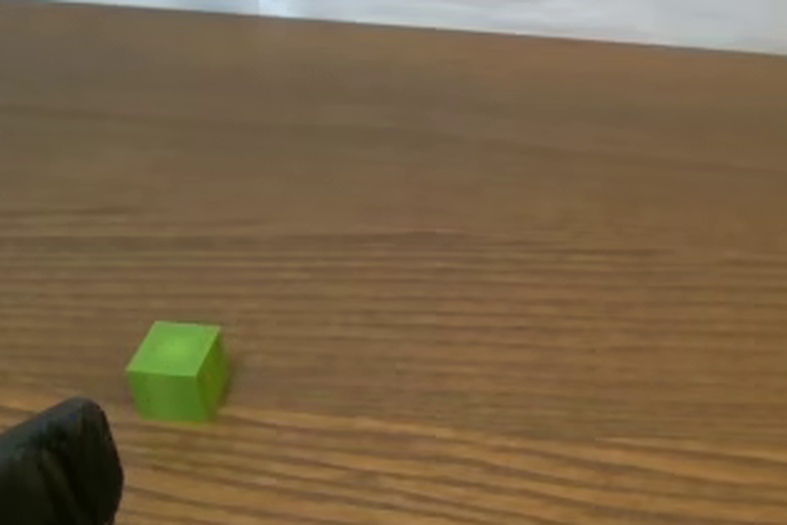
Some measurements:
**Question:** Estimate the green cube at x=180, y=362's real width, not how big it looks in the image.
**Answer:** approximately 0.035 metres

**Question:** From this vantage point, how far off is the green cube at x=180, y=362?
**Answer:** approximately 0.305 metres

